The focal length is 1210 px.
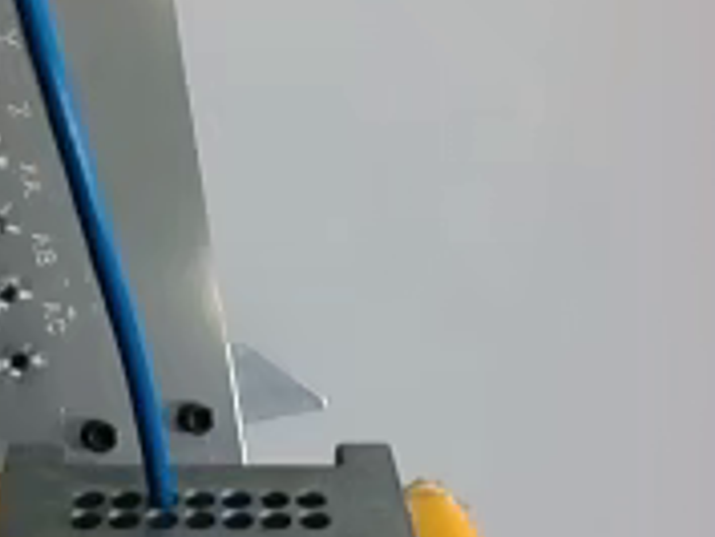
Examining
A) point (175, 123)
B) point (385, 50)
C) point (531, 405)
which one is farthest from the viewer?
point (531, 405)

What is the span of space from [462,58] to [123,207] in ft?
0.422

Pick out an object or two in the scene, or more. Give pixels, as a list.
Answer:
- connector [212,526]
- blue cable [70,171]

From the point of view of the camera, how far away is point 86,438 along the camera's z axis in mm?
345

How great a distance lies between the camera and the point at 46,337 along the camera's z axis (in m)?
0.341

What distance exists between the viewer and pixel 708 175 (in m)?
0.449

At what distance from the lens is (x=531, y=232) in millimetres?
424

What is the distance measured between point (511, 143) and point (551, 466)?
11.2cm

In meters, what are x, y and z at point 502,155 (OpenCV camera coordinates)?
(0.047, -0.037, 0.419)

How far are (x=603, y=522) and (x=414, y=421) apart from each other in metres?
0.082

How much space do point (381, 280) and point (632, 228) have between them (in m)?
0.093

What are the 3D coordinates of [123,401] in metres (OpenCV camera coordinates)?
(-0.068, 0.039, 0.349)

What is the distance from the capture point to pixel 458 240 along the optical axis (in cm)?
41.4

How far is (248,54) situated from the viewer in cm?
38.3

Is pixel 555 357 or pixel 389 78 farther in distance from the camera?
pixel 555 357

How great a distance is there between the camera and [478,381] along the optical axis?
42.0 centimetres

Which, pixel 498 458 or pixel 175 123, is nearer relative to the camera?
pixel 175 123

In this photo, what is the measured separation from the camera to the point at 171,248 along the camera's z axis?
0.354m
